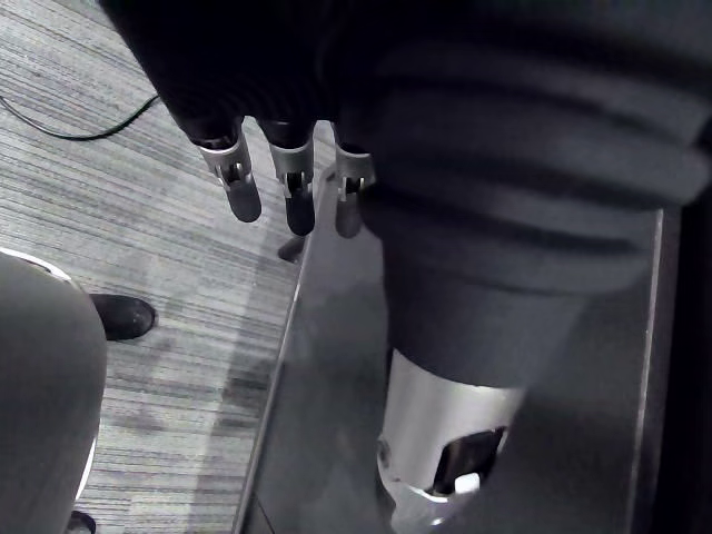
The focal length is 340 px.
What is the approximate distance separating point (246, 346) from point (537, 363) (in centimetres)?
61.2

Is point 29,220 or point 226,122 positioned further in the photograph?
point 29,220

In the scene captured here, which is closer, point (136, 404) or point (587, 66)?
point (587, 66)

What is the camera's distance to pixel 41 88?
48.5 cm

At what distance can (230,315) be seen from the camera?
0.599m

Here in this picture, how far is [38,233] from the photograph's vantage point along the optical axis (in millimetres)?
475

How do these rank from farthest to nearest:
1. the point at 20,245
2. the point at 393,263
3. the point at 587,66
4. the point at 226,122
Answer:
the point at 20,245
the point at 226,122
the point at 393,263
the point at 587,66

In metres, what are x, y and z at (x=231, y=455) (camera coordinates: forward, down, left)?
(0.586, 0.317, 0.233)

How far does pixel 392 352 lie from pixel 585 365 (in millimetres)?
79

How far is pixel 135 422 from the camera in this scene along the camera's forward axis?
1.699 ft

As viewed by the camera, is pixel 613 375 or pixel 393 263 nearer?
pixel 393 263

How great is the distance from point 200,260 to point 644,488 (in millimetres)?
614

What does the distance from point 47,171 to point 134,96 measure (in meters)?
0.177

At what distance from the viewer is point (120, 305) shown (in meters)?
0.494

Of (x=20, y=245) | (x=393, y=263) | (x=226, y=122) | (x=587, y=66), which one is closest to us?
(x=587, y=66)

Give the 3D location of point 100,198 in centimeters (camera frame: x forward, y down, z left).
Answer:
(51.4, -11.7, 40.6)

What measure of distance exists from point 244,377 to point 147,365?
0.501ft

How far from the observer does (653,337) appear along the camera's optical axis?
0.313ft

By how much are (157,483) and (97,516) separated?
3.34 inches

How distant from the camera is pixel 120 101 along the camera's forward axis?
534 mm

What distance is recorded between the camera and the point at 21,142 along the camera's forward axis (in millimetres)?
470

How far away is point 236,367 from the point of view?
0.598 metres

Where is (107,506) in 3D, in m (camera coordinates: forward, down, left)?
(0.494, 0.349, 0.387)
